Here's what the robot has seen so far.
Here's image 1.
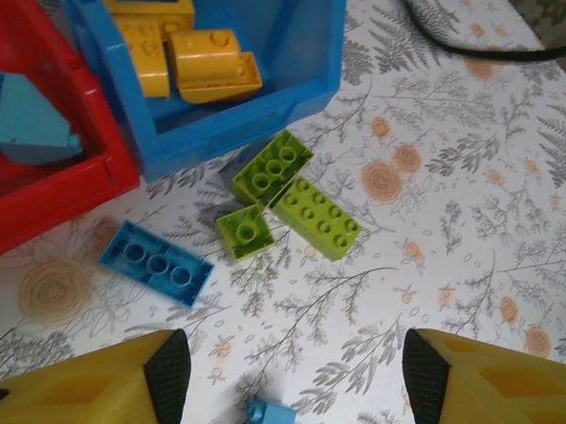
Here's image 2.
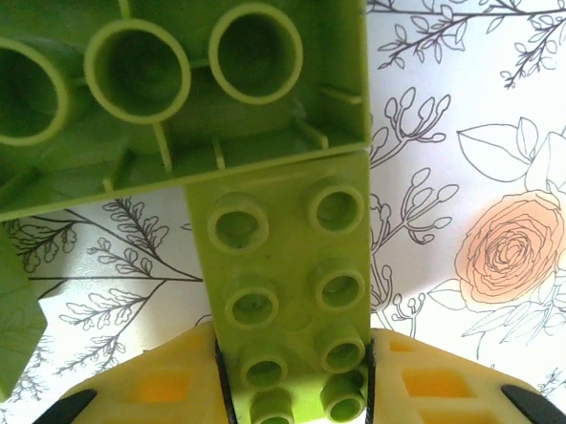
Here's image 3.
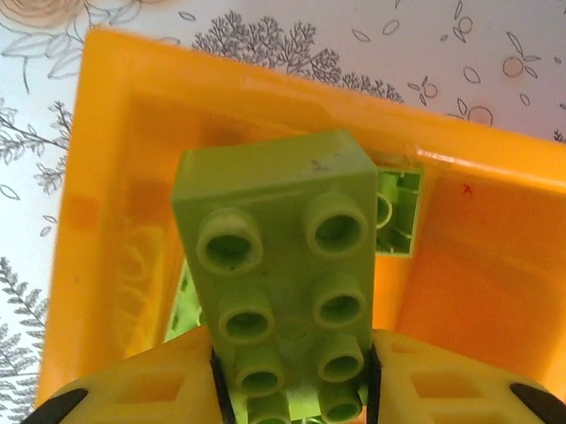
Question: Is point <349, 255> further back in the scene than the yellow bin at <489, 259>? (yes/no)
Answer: No.

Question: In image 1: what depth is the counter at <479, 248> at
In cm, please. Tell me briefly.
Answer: 33.9 centimetres or so.

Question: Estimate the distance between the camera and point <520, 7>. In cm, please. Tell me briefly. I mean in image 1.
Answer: Roughly 53.3 centimetres from the viewpoint.

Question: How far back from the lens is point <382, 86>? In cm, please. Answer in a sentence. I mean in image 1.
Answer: Its depth is about 36.6 centimetres.

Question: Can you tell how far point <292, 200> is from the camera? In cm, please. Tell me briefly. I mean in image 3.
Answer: Estimated at 5.9 centimetres.

